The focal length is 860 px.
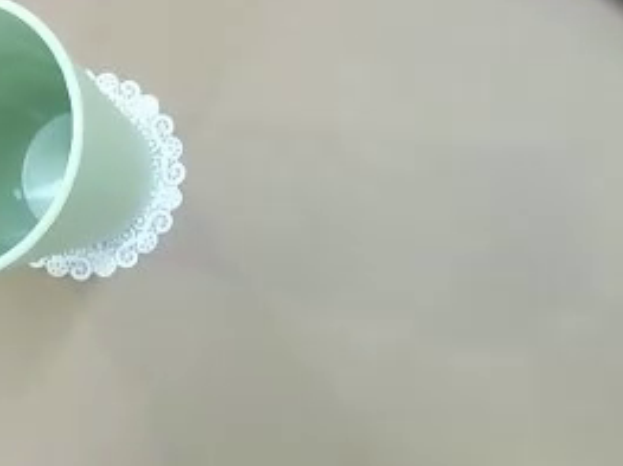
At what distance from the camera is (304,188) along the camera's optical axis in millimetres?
386

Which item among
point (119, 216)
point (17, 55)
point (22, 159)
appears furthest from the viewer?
point (22, 159)

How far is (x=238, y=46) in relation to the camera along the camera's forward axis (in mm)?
386

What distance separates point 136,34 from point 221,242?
0.10 meters

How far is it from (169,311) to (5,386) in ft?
0.28

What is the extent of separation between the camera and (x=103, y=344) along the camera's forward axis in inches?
15.06

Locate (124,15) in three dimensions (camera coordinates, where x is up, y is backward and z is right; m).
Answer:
(0.102, -0.386, -0.086)

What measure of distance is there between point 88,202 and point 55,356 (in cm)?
14.1

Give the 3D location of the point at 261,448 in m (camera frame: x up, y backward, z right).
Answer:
(-0.098, -0.383, -0.023)

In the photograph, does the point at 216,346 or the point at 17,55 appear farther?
the point at 216,346

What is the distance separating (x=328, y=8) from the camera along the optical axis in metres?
0.39

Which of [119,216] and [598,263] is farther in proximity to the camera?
[598,263]

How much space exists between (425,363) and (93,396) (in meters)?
0.15

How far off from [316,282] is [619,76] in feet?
0.57

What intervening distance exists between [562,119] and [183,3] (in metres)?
0.18

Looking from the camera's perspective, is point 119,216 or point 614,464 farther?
point 614,464

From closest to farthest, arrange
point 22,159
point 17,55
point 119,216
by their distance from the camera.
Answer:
point 17,55 → point 119,216 → point 22,159

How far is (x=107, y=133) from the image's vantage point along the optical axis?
27.4 centimetres

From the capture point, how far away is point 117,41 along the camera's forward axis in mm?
385

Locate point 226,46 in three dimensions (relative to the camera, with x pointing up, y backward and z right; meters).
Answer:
(0.086, -0.386, -0.039)

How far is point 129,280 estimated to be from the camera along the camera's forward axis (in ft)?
1.26

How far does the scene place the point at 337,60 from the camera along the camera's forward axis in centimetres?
38.7

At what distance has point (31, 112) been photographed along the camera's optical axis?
1.195 feet
